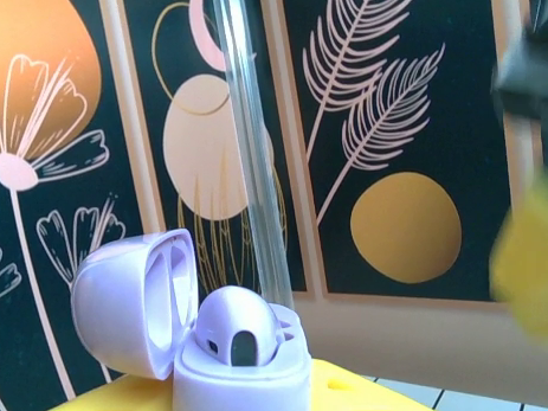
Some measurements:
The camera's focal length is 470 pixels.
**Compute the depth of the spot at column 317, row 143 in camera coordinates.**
81.9 centimeters

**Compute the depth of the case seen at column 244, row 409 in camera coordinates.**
6.1 centimeters

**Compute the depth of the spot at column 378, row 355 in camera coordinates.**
82.7 centimeters

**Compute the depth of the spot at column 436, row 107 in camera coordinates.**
70.3 centimeters

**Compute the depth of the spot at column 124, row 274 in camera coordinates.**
7.2 centimeters

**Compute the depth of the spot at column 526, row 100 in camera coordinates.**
21.4 centimeters

